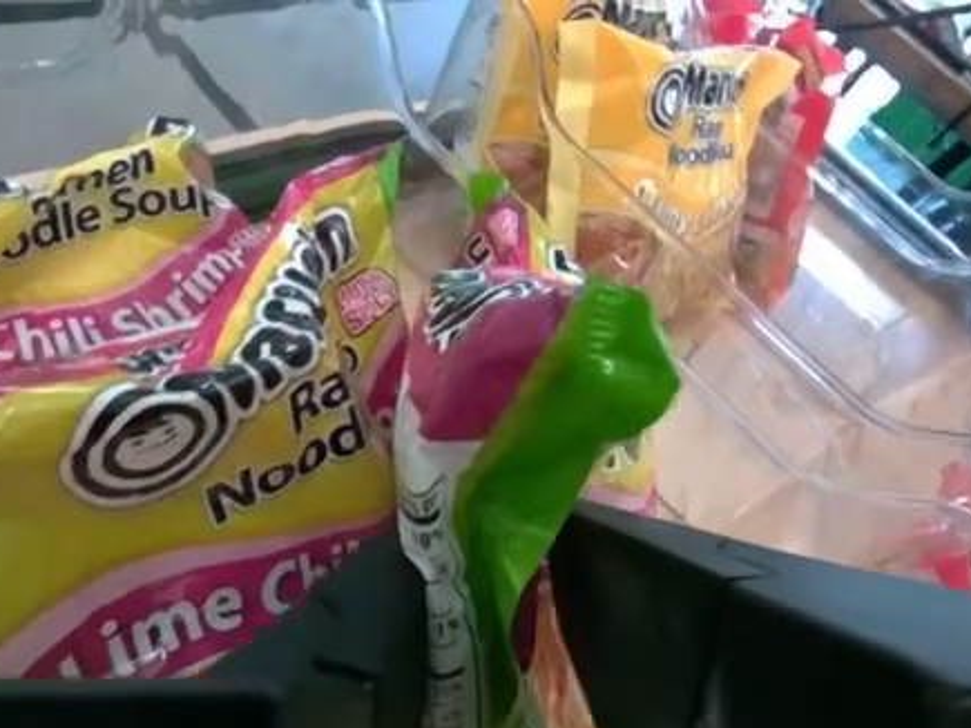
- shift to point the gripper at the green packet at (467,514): 4 millimetres left, then 14 millimetres up
